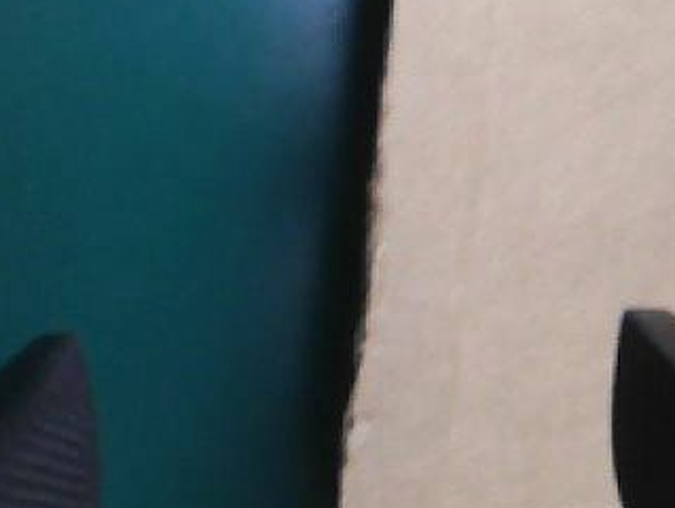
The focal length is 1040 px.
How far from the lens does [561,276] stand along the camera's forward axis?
0.766 ft

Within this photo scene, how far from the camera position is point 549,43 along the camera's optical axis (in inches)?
8.67

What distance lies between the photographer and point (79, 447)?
0.11 meters

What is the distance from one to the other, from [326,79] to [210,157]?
3.0 cm

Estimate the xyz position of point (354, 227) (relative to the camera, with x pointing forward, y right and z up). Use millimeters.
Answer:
(227, 4, 6)

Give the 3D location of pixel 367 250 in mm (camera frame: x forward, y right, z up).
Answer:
(228, 6, 1)

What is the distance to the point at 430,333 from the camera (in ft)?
0.77

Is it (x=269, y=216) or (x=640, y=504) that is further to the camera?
(x=269, y=216)

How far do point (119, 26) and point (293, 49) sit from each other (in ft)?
0.12

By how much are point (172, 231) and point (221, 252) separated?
1.1 cm

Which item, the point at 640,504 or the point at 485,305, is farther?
the point at 485,305

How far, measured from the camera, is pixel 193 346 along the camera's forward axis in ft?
0.75

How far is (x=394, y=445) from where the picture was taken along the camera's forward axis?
9.39 inches

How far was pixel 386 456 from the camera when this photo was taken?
0.24m

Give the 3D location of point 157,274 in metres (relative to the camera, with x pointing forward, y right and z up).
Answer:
(0.225, -0.038, -0.004)

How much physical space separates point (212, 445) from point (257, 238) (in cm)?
4.7

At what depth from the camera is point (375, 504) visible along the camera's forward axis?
24.0 centimetres

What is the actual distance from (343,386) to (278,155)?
54 mm

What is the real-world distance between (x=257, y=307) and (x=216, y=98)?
0.05 meters

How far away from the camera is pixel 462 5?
21.6 centimetres

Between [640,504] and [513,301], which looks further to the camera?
[513,301]
